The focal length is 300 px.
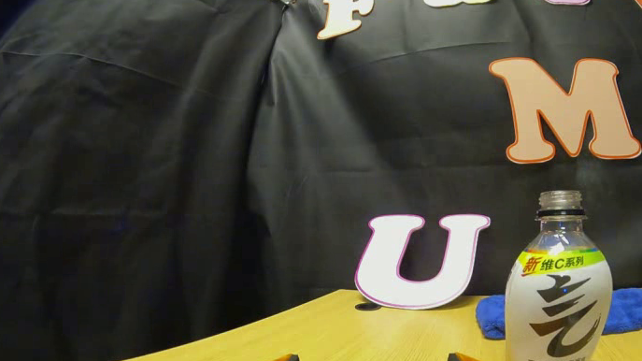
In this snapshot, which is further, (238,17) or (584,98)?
(238,17)

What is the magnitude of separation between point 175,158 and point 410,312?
76.1 centimetres

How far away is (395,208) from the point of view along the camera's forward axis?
859 millimetres

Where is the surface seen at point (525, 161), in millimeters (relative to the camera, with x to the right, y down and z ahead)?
(501, -74, 620)

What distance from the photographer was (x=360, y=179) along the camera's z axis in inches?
36.21

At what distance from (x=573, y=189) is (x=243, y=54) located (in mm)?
1175

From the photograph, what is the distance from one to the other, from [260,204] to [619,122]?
3.610ft

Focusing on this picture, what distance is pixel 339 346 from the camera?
400mm

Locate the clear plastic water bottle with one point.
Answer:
[559,296]

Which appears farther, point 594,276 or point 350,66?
point 350,66

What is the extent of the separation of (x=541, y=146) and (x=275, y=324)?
2.561 feet

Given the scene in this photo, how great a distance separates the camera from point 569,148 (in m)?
0.557

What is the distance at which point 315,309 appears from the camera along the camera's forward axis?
64.0cm

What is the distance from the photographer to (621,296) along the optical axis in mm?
292

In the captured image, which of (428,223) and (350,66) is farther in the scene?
(350,66)

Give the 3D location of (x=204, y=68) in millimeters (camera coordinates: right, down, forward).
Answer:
(-401, -430, 887)

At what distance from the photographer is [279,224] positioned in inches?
36.65

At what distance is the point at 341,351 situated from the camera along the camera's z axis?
14.99 inches
